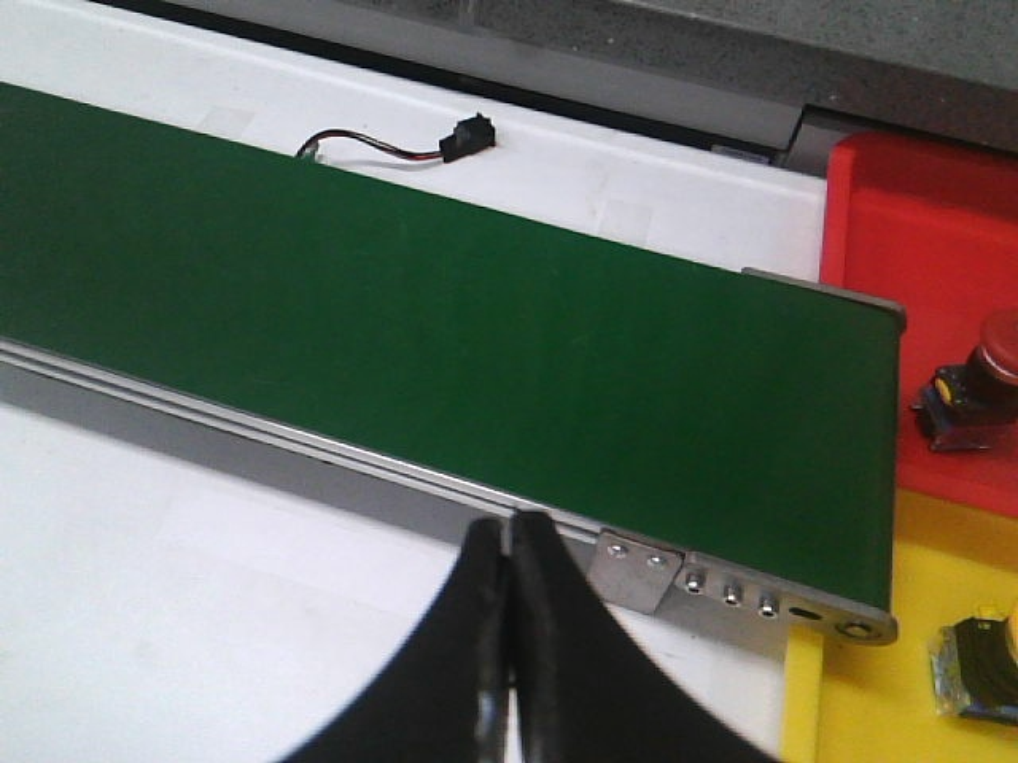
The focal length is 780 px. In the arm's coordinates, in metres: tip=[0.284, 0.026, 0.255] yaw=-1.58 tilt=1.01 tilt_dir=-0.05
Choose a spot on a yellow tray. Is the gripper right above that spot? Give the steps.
Yellow tray: pixel (870, 708)
Going straight down, the gripper lands: below the image
Gap right in the image ≈ 0.162 m
Gap up in the image ≈ 0.041 m
Image right, in the arm's axes = (cos(yaw), sin(yaw)) = (cos(-1.58), sin(-1.58)) = (-0.009, -1.000)
Image up, in the arm's axes = (-sin(yaw), cos(yaw)) = (1.000, -0.009)
Move = gap right × image right + gap up × image up = 0.162 × (-0.009, -1.000) + 0.041 × (1.000, -0.009) = (0.040, -0.162) m
Target = tip + move = (0.284, 0.026) + (0.040, -0.162) = (0.324, -0.136) m
Distance to move = √(0.040² + (-0.162)²) = 0.167 m
Lined up (within 0.02 m)? 0.167 ≥ 0.02, so no
